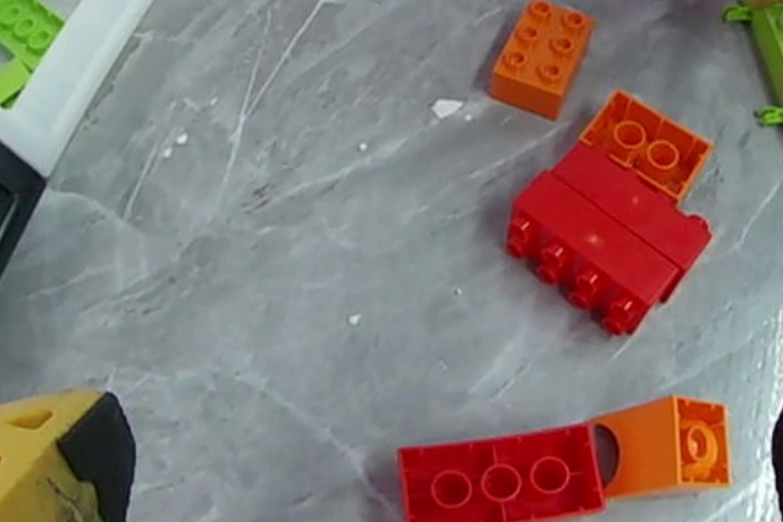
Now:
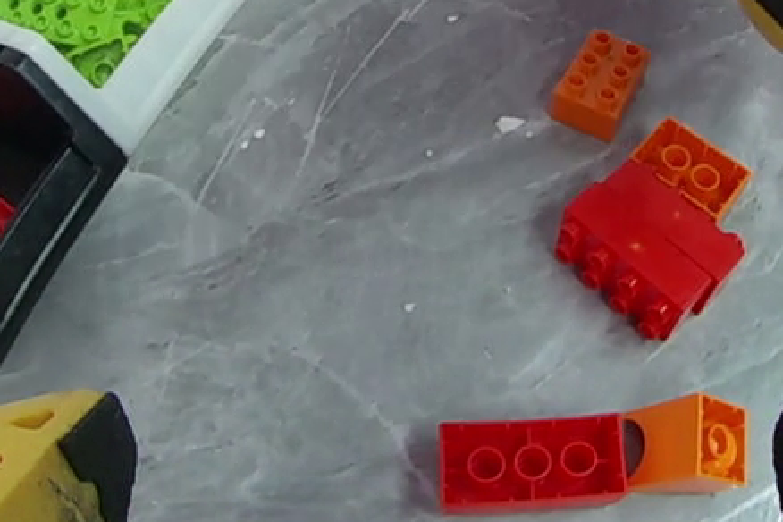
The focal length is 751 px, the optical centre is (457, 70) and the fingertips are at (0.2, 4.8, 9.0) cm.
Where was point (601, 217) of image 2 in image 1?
[553, 209]
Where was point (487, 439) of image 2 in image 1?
[450, 462]
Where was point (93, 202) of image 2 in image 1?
[15, 233]
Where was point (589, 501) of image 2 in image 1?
[564, 517]
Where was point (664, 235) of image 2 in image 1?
[622, 223]
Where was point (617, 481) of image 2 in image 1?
[593, 496]
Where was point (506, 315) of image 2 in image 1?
[459, 320]
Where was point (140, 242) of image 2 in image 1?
[68, 268]
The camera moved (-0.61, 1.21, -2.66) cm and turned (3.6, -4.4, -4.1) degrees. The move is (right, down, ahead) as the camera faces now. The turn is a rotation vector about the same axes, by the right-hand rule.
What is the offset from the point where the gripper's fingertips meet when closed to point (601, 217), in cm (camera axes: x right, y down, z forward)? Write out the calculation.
Same point in image 1: (553, 209)
Lens distortion: small
Without the rotation = (553, 209) rotated by (-3.6, 4.4, 4.1) degrees = (602, 269)
Shift in y = 269 - 217 = 52 px
Pixels from centre = 269 - 70 = 199 px
Depth = (focal length * move down - pixels from centre * move ahead) / shift = (751 * 1.21 - 199 * (-2.66)) / 52 = (908.71 - (-529.34)) / 52 = 1438.05 / 52 = 27.7 cm
Right of the camera ≈ 5.5 cm
Down from the camera ≈ 5.6 cm
From the fingertips = (right, down, depth) - fingertips = (5.5, 5.6, 27.7) - (0.2, 4.8, 9.0) = (5.3, 0.8, 18.7) cm
Between the fingers? no
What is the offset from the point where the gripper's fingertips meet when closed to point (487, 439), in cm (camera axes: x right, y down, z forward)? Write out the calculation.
Same point in image 1: (450, 462)
Lens distortion: small
Without the rotation = (450, 462) rotated by (-3.6, 4.4, 4.1) degrees = (478, 525)
Shift in y = 525 - 439 = 86 px
Pixels from centre = 525 - 70 = 455 px
Depth = (focal length * move down - pixels from centre * move ahead) / shift = (751 * 1.21 - 455 * (-2.66)) / 86 = (908.71 - (-1210.3)) / 86 = 2119.01 / 86 = 24.6 cm
Right of the camera ≈ 1.1 cm
Down from the camera ≈ 13.3 cm
From the fingertips = (right, down, depth) - fingertips = (1.1, 13.3, 24.6) - (0.2, 4.8, 9.0) = (0.9, 8.5, 15.6) cm
Between the fingers? no
